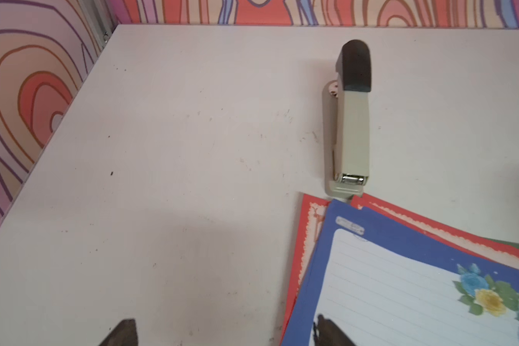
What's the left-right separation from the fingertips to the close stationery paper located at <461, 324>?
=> The TCP must translate sideways to align with the close stationery paper located at <461, 324>, by 6.7 inches to the right.
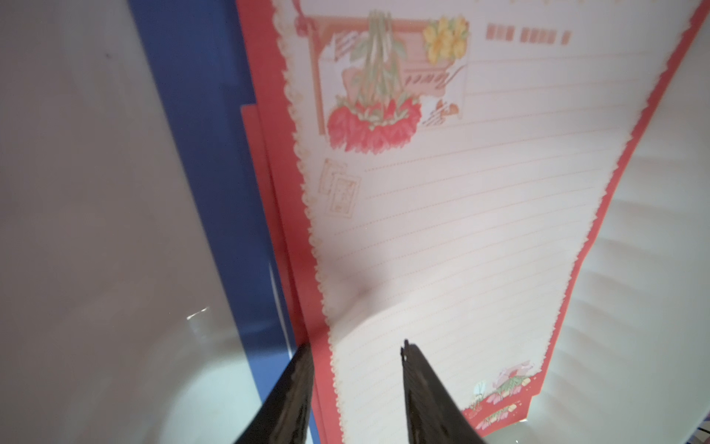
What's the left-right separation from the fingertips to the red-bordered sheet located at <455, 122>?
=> The TCP must translate sideways to align with the red-bordered sheet located at <455, 122>, by 1.3 inches to the right.
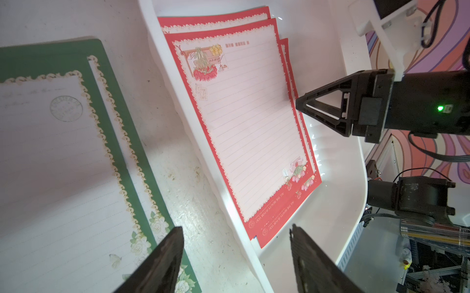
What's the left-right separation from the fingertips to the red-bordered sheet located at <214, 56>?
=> The TCP must translate sideways to align with the red-bordered sheet located at <214, 56>, by 1.0 inches to the left.
